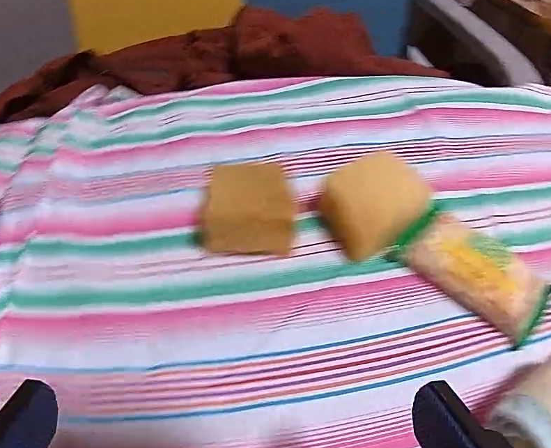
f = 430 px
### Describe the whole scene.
A white cloth with pink, green and other coloured stripes covers a surface, with two tan block-like objects and a clear packet with green ends lying on it. A crumpled reddish-brown fabric lies along the far edge, and the dark tips of a gripper show at the bottom of the view.

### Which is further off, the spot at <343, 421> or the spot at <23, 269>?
The spot at <23, 269>

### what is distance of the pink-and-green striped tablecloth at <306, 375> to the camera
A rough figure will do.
9 in

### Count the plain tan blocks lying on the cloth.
There are two plain tan blocks on the cloth.

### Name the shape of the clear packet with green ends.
Long and roughly rectangular.

